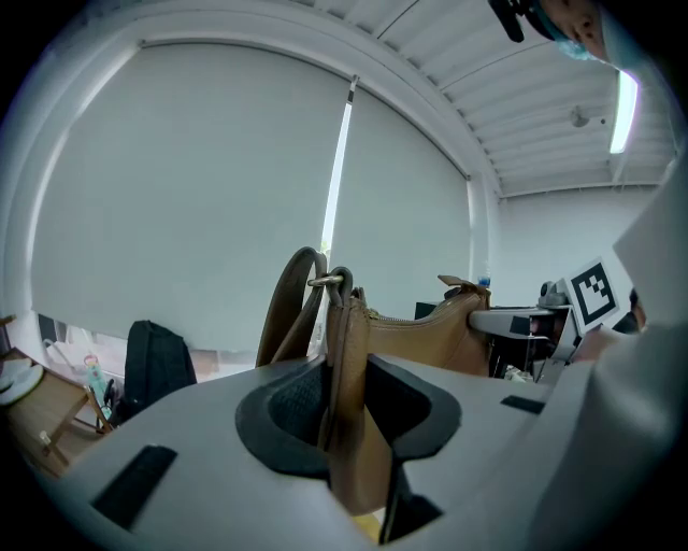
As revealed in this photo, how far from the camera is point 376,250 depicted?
90.4cm

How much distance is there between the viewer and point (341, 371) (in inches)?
3.41

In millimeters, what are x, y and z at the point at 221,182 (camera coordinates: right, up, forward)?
(-503, 373, 518)

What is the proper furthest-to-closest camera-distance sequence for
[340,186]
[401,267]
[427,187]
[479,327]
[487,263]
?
1. [487,263]
2. [427,187]
3. [401,267]
4. [340,186]
5. [479,327]

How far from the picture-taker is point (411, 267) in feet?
3.463

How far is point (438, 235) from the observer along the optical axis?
1.230m

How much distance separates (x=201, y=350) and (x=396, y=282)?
1074 mm

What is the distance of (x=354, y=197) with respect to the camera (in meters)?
0.824

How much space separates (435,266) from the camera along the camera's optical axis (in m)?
1.217

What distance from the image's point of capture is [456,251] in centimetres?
141.1

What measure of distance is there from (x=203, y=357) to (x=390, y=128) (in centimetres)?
192.4

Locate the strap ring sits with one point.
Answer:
[328,281]

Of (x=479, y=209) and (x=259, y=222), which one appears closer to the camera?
(x=259, y=222)

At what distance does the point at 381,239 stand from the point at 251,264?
688mm

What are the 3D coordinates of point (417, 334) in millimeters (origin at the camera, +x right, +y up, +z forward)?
(66, -55, 135)

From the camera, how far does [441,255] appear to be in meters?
1.257

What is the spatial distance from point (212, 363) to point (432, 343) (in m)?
1.060

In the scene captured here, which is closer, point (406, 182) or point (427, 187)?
point (406, 182)
